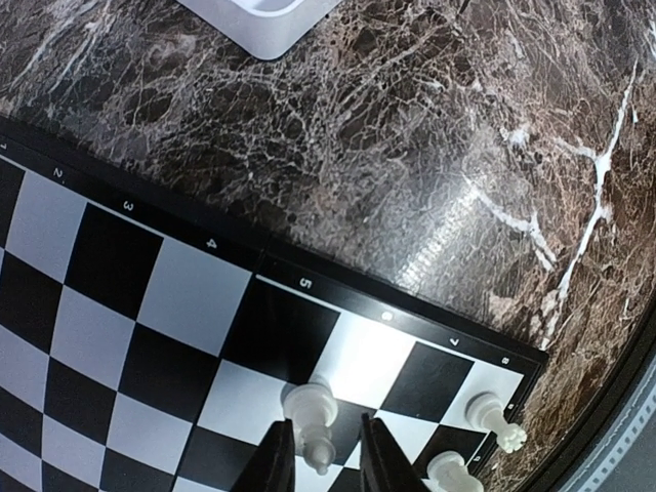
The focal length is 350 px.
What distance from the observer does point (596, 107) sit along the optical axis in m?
0.144

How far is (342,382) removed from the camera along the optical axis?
123 millimetres

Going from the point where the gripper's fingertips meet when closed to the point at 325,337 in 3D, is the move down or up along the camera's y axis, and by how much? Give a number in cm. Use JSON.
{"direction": "up", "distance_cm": 2.3}

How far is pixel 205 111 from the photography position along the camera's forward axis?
11.9cm

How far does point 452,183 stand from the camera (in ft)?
0.447

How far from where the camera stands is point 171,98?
116mm

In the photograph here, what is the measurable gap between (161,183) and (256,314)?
0.059m

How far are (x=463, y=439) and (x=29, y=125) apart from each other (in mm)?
236

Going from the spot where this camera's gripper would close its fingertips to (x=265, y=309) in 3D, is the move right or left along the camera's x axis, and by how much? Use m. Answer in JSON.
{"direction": "left", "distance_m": 0.020}

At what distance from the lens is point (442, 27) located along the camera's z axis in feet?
0.416

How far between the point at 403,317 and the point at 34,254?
0.454 ft

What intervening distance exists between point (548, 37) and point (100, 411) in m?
0.272

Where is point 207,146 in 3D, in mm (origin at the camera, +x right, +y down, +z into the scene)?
(-41, -37, 121)

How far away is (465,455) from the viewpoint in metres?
0.138

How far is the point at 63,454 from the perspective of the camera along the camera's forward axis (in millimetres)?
110

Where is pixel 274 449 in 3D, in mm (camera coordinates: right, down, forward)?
(-11, 48, 73)

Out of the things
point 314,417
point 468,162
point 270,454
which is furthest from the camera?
point 468,162

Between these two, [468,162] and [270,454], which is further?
[468,162]

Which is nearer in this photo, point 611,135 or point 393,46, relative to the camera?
point 393,46

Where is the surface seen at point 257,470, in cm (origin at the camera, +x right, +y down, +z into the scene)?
(-1.3, 4.8, 6.5)

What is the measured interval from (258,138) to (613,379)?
0.268m

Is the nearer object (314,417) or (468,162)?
(314,417)

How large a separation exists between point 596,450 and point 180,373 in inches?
11.54

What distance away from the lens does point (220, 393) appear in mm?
116

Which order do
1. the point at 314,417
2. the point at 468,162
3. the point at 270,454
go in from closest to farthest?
the point at 270,454, the point at 314,417, the point at 468,162

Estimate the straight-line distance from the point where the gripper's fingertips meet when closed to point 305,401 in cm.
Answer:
2.1

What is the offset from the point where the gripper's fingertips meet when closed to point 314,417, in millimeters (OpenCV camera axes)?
(-4, 2, 14)
